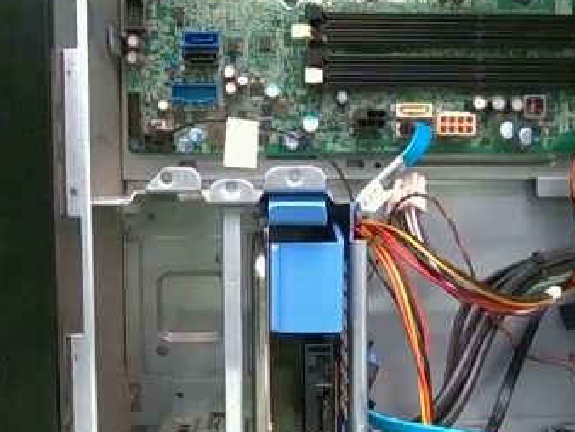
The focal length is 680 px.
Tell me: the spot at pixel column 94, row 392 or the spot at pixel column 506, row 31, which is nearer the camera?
The spot at pixel column 94, row 392.
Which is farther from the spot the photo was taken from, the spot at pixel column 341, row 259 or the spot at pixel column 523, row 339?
The spot at pixel column 523, row 339.
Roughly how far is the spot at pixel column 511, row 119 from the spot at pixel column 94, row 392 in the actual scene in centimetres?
24.1 cm.
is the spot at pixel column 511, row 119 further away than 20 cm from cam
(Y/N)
Y.
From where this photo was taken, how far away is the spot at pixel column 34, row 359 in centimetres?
17.6 cm.
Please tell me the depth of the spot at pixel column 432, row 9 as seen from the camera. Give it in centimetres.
33.1 cm.
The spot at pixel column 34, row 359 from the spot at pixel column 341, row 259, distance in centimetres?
8.7 cm.
